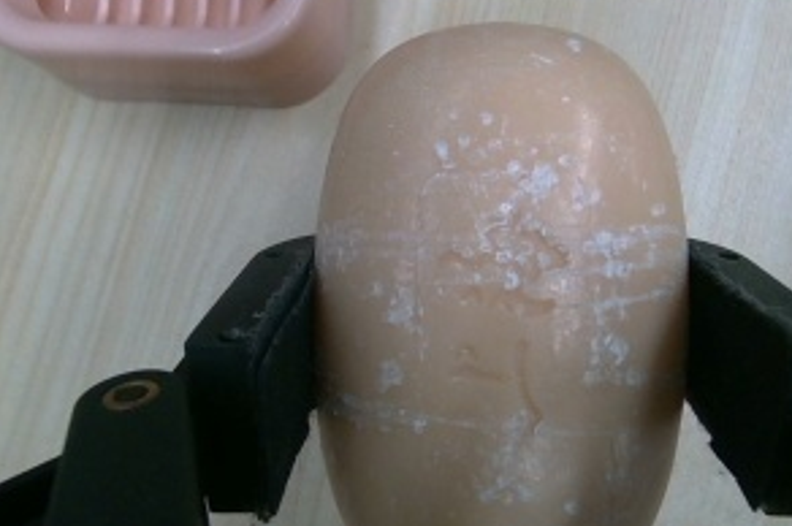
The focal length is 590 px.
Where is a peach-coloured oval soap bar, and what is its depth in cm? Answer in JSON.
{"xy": [503, 226], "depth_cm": 7.3}
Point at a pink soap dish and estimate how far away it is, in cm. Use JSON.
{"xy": [164, 6], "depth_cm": 14.7}
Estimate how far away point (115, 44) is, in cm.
13.5
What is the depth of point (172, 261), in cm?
16.2
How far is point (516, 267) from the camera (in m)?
0.072
